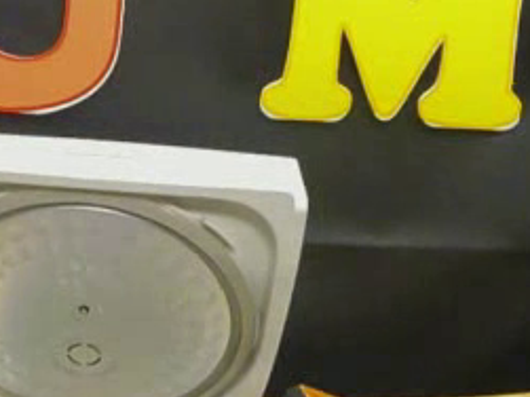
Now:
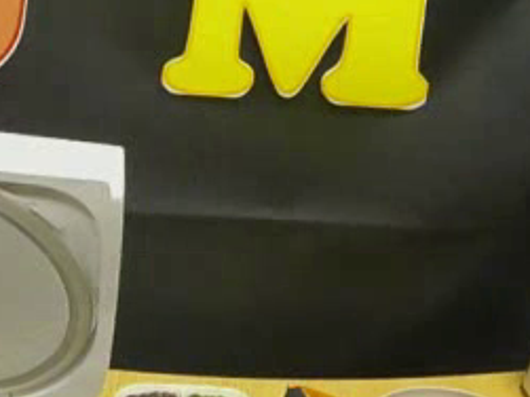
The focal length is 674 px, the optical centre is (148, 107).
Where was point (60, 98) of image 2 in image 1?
[155, 124]
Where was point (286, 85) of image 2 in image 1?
[383, 108]
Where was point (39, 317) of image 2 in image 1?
[196, 343]
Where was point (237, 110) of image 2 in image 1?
[336, 134]
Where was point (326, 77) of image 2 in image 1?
[423, 98]
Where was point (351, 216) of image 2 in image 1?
[448, 236]
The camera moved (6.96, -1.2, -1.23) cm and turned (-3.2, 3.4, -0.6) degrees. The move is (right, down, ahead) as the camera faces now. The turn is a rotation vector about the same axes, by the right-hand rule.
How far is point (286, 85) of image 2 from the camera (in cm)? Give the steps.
Same point in image 1: (383, 108)
Lens distortion: too large to triangulate
Estimated depth ≈ 78.5 cm
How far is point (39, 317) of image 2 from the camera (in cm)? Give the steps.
Same point in image 1: (196, 343)
Lens distortion: too large to triangulate
Estimated depth ≈ 38.5 cm
